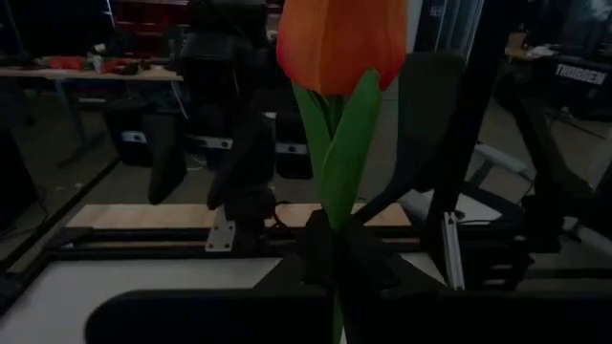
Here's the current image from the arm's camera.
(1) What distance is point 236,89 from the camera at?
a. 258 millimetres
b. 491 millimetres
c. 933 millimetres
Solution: a.
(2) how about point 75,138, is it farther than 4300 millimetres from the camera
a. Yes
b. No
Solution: b.
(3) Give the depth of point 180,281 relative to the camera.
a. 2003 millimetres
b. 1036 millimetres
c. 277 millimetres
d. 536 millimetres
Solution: d.
